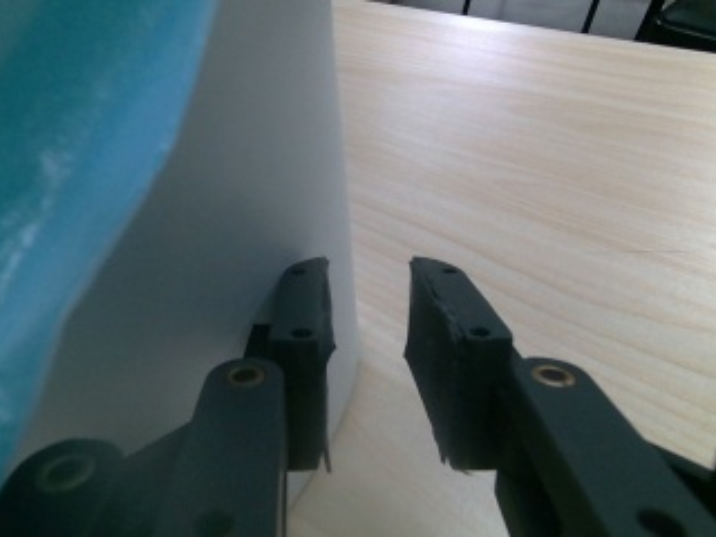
please estimate depth for the point at x=459, y=97
In centimeters, please. 32.6 centimetres
Depth-wise, the point at x=374, y=401 or the point at x=173, y=227: which comes first? the point at x=173, y=227
how far away is the point at x=513, y=175 from the camera in this shot
In centimeters, please. 27.2 centimetres
distance camera the point at x=670, y=191
In centimeters, please. 25.4 centimetres
Measure the straight-line distance from the point at x=522, y=484 to the point at x=459, y=97. In centimeters, please. 29.6 centimetres
Estimate depth: the point at x=522, y=484. In centimeters, please. 7.1 centimetres
Does the gap between the lens and the point at x=142, y=316 exceed 4 centimetres? Write 1 for yes and 0 for no. 1
